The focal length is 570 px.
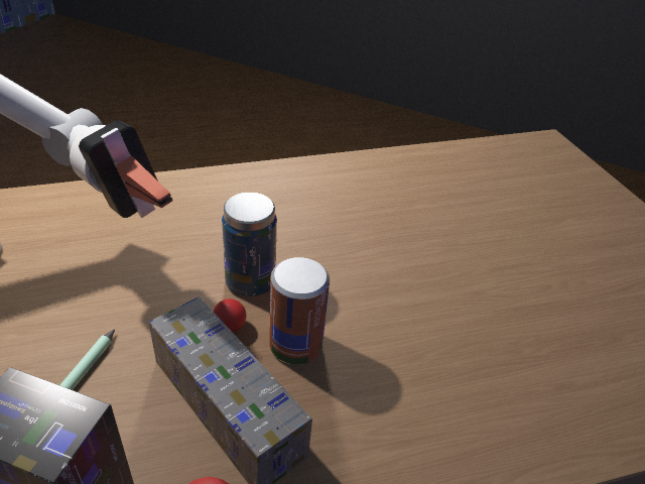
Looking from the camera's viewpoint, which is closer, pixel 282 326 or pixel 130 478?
pixel 130 478

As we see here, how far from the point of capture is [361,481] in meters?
0.584

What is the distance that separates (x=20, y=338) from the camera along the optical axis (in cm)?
68.5

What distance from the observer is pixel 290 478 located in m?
0.579

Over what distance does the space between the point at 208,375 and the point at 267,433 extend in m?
0.090

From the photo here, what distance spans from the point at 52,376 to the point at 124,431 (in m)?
0.119

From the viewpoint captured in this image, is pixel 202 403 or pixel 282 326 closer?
pixel 202 403

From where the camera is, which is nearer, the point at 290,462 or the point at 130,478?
the point at 130,478

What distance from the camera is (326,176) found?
1005mm

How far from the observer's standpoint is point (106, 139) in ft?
1.904

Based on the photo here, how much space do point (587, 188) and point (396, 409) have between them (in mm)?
613

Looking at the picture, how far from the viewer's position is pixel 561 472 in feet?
2.004

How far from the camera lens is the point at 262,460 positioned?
52.5 centimetres

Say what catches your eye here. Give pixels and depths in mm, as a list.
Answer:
- marker (88, 361): 652 mm
- jar (249, 243): 701 mm
- can (297, 310): 621 mm
- box (231, 392): 565 mm

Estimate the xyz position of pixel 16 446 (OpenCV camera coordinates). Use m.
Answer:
(-0.225, 0.150, 0.407)

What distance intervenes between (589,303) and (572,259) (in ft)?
0.298

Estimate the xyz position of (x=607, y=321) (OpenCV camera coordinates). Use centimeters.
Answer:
(38.2, 10.6, 78.6)

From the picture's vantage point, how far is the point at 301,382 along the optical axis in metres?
0.670
